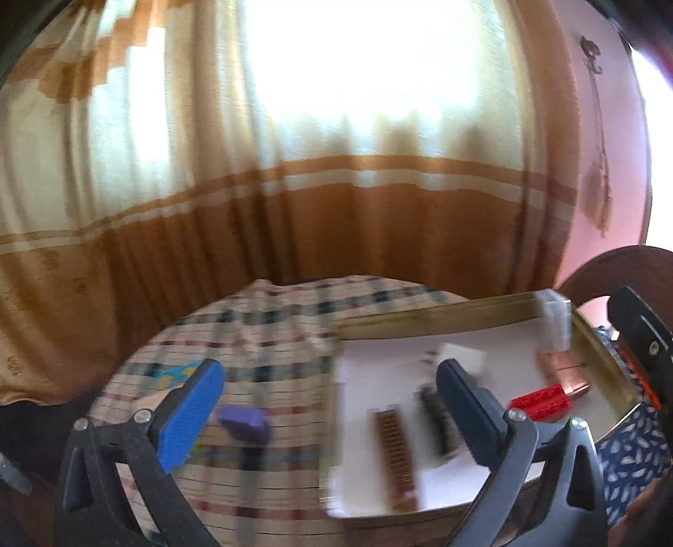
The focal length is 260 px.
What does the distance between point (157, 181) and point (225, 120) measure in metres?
0.35

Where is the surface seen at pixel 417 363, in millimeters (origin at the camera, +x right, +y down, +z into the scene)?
(92, 78, 250)

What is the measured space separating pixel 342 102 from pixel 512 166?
36.2cm

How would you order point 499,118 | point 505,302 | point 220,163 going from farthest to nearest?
1. point 220,163
2. point 499,118
3. point 505,302

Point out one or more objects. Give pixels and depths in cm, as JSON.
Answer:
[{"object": "gold tray", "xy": [421, 318], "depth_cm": 26.7}, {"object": "purple block", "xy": [246, 423], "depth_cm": 18.2}]

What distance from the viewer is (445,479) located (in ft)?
0.47

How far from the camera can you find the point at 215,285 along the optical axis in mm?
781

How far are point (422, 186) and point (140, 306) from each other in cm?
129.2

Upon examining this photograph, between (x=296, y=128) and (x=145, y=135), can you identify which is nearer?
(x=296, y=128)

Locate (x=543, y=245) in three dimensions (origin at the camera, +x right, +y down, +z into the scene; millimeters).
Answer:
(428, -86, 378)

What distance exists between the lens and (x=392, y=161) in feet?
1.54

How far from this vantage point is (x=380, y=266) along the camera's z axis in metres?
0.57

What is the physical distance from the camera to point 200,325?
353 mm

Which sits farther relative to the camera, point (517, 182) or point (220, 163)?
point (220, 163)

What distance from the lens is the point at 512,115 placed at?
30.3 cm

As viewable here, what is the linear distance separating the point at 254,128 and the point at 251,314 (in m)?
0.43

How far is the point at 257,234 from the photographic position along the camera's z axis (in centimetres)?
65.5

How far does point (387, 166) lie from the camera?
470 mm
